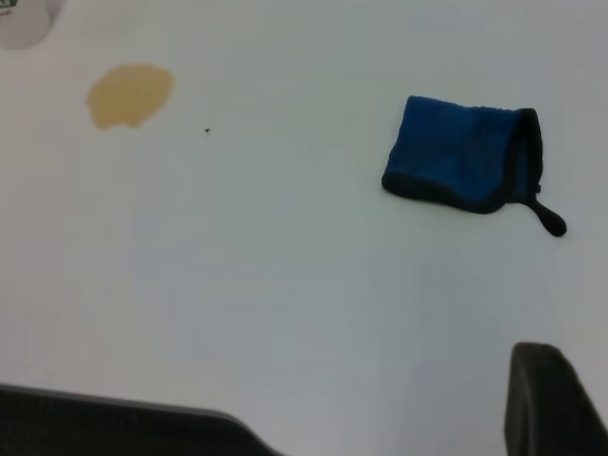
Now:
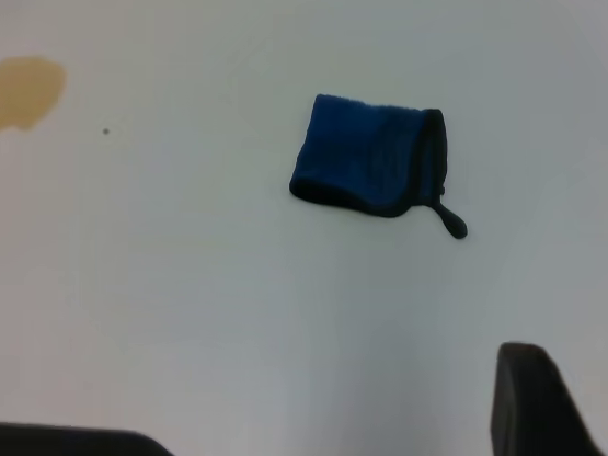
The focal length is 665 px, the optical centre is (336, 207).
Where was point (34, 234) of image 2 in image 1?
[137, 220]
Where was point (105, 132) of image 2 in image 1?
[207, 131]
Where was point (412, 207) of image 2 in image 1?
[506, 204]
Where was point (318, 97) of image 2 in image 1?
[410, 98]
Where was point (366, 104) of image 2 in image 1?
[458, 105]
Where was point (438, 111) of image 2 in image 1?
[532, 110]
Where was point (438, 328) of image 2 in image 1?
[537, 324]
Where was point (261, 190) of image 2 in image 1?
[353, 185]
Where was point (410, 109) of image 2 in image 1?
[503, 109]
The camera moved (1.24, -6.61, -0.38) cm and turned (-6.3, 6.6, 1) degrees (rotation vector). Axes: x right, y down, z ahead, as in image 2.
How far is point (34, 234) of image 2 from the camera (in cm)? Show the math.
In image 1: (137, 220)
Lens distortion: small
With the camera's turn undone = (137, 220) rotated by (6.3, -6.6, -1) degrees = (49, 150)
Disparity in y = 150 - 234 = -84 px
Pixels from centre = 150 - 207 = -57 px
Depth = (focal length * move down - pixels from centre * move ahead) / disparity = (665 * (-6.61) - (-57) * (-0.38)) / (-84) = (-4395.65 - 21.66) / (-84) = -4417.31 / (-84) = 52.6 cm
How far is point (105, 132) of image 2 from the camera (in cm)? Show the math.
In image 1: (207, 131)
Lens distortion: small
With the camera's turn undone = (207, 131) rotated by (6.3, -6.6, -1) degrees = (120, 55)
Disparity in y = 55 - 132 = -77 px
Pixels from centre = 55 - 207 = -152 px
Depth = (focal length * move down - pixels from centre * move ahead) / disparity = (665 * (-6.61) - (-152) * (-0.38)) / (-77) = (-4395.65 - 57.76) / (-77) = -4453.41 / (-77) = 57.8 cm
